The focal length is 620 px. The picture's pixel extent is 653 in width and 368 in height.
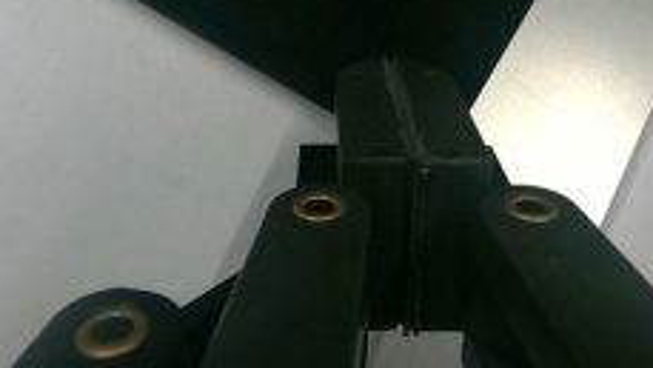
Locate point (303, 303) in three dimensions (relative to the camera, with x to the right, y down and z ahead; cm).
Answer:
(-0.2, 1.1, 6.0)

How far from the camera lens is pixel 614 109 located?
4.58 inches

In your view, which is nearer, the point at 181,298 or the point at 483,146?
the point at 483,146

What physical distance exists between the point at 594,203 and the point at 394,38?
0.152 feet

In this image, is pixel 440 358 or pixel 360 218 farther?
pixel 440 358

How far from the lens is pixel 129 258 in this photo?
0.336 feet

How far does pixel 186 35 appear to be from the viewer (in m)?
0.117

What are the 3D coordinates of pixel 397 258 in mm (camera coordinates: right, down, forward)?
(9, 10, 81)

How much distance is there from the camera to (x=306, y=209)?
0.244ft

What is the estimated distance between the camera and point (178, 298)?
0.331 feet

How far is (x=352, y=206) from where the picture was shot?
0.241 ft

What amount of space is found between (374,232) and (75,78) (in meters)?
0.066

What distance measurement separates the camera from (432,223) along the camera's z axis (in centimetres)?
7.9

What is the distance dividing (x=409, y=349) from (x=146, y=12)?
78 millimetres

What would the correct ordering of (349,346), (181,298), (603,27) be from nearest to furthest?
(349,346) < (181,298) < (603,27)

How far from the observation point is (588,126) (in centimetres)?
11.5

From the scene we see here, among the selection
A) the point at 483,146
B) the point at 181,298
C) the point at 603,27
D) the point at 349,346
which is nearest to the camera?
the point at 349,346

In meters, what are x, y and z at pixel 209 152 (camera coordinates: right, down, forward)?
(-0.020, -0.006, 0.109)

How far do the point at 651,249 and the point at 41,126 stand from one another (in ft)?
0.358

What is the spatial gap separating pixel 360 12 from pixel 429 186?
0.149 ft

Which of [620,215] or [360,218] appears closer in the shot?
[360,218]

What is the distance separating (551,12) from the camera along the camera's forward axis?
0.122 metres

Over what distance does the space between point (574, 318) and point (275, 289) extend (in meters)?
0.028
